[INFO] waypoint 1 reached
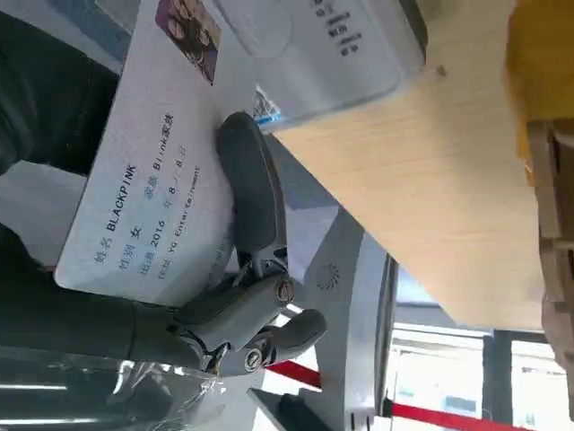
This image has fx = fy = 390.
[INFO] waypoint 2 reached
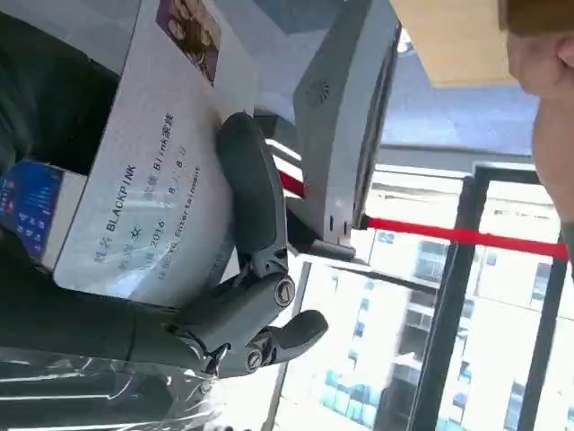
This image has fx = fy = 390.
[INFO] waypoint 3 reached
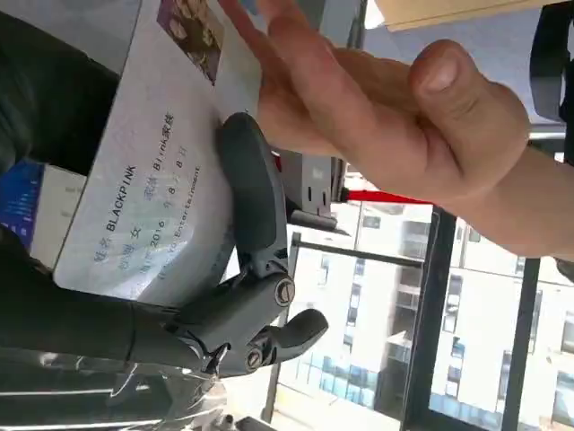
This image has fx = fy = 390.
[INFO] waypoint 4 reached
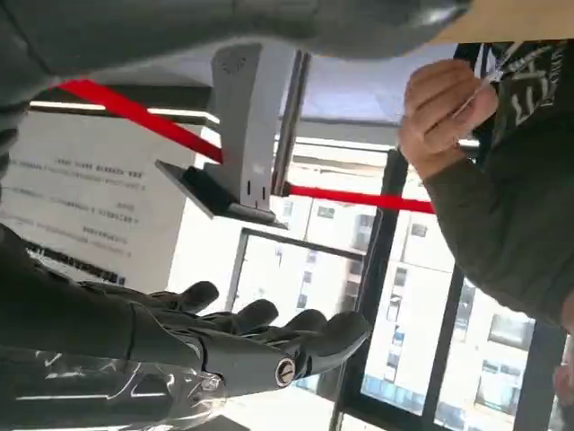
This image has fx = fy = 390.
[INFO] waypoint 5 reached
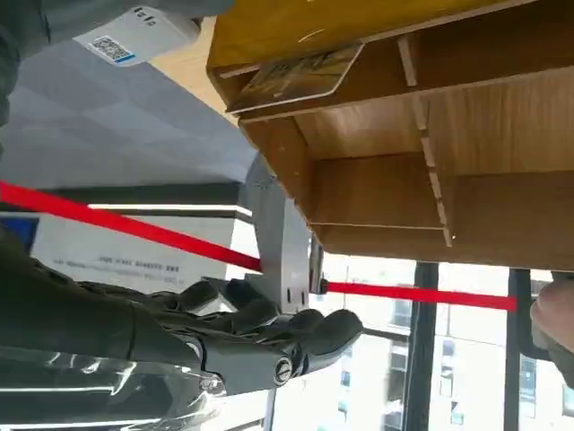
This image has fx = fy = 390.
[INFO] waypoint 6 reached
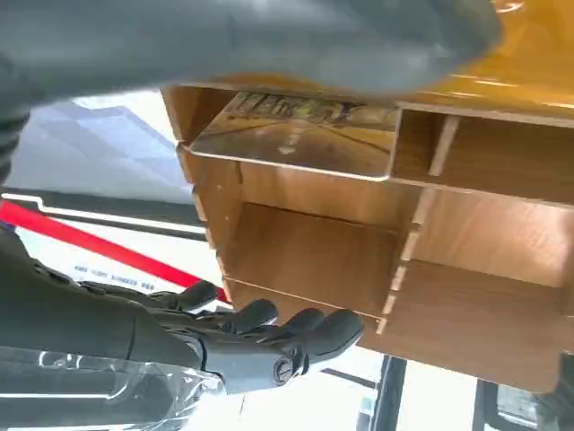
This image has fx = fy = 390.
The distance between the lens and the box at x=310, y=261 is 26.3 centimetres.
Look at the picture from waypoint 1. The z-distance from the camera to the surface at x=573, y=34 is 9.5 centimetres.
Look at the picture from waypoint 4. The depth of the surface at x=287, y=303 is 383.9 centimetres.
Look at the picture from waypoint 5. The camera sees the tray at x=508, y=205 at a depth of 25.3 centimetres.
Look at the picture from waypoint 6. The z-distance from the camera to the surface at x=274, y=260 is 26.7 centimetres.
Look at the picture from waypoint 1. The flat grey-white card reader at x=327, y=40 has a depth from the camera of 12.2 centimetres.
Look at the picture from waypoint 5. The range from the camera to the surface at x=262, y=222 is 141.3 centimetres.
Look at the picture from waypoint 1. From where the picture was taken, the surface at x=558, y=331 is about 12.7 centimetres away.
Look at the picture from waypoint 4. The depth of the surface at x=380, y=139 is 343.5 centimetres.
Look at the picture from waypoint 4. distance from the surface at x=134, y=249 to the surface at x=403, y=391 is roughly 258.9 centimetres
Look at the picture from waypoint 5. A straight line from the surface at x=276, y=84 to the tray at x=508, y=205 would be 17.4 centimetres long.
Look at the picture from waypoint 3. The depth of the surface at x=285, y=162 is 126.6 centimetres.
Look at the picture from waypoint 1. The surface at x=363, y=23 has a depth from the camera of 11.5 centimetres.
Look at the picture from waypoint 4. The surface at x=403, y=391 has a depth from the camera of 332.1 centimetres.
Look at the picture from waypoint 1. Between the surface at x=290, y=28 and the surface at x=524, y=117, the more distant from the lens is the surface at x=290, y=28.
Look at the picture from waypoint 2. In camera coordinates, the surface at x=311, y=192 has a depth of 124.7 centimetres.
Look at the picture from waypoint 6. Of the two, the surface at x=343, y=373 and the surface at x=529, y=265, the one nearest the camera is the surface at x=529, y=265.
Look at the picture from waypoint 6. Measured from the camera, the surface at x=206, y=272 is 331.4 centimetres away.
